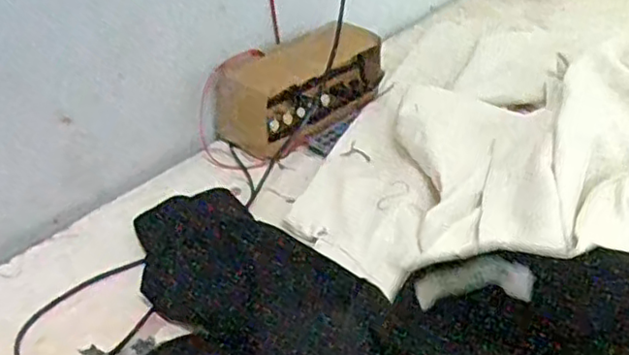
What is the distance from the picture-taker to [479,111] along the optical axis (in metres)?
0.617

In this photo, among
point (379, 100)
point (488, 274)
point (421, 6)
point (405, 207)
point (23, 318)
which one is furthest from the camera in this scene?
point (421, 6)

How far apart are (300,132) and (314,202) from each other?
106 mm

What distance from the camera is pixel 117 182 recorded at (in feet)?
2.031

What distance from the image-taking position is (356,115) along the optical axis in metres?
0.686

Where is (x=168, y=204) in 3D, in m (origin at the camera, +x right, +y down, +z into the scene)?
(-0.126, 0.023, 0.573)

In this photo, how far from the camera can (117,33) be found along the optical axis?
0.558 m

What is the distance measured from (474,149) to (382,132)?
0.347 ft

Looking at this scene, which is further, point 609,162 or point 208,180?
point 208,180

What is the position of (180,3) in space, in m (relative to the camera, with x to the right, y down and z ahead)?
(-0.123, -0.160, 0.608)

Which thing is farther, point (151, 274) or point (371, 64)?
point (371, 64)

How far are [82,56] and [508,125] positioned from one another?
370mm

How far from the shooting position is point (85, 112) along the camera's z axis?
55.6 centimetres

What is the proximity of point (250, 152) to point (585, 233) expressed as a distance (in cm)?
32.2

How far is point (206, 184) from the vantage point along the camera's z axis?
1.953ft

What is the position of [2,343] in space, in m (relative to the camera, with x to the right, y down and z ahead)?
(-0.215, 0.115, 0.464)

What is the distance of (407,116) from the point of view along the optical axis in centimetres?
62.2

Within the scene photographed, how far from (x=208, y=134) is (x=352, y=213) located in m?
0.204

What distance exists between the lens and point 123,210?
0.572 m

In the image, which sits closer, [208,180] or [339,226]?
[339,226]

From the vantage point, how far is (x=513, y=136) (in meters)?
0.583

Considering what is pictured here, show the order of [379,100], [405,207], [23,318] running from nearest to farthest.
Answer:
[23,318]
[405,207]
[379,100]

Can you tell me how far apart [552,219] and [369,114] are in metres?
0.258
